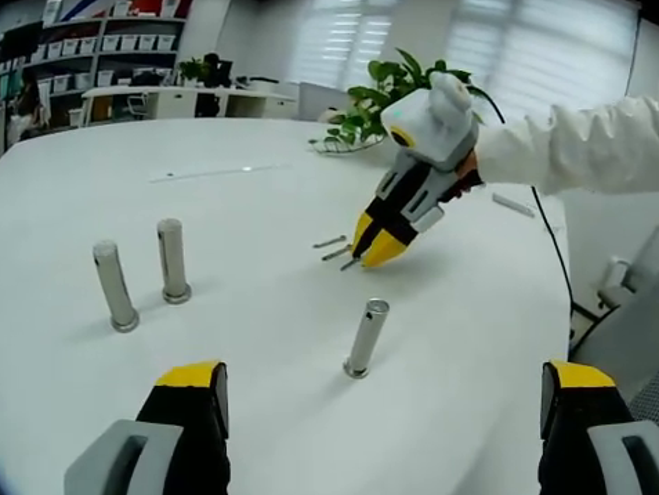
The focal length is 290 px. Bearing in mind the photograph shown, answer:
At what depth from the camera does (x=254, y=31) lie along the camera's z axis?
4251 millimetres

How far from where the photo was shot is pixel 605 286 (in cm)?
113.8

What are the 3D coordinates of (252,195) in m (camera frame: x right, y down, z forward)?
(-0.117, -0.076, 0.422)

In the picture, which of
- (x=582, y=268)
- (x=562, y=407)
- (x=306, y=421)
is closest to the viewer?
(x=562, y=407)

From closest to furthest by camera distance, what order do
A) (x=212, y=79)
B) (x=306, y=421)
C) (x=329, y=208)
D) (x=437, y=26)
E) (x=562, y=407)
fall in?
(x=562, y=407), (x=306, y=421), (x=329, y=208), (x=437, y=26), (x=212, y=79)

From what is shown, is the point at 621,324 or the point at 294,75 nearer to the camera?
the point at 621,324

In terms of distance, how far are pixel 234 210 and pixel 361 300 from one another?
21.0cm

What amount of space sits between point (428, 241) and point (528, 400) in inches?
10.87

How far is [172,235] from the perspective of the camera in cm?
18.9

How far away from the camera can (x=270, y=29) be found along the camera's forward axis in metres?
3.947

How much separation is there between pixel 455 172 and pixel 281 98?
3.210 m

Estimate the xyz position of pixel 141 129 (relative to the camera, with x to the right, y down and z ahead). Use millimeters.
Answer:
(-563, -327, 671)

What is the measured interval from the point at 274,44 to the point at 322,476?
5.183 metres

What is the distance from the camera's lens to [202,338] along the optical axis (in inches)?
7.58

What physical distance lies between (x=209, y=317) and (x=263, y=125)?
0.926 meters

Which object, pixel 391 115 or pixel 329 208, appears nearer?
pixel 391 115

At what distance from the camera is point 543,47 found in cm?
147.5

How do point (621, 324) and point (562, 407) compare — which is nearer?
point (562, 407)

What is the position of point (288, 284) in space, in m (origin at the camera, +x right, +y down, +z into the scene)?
(-0.039, 0.034, 0.269)

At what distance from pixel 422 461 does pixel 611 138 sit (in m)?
0.328

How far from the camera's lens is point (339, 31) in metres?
2.970

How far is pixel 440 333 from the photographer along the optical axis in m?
0.244

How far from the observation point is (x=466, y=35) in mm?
1924
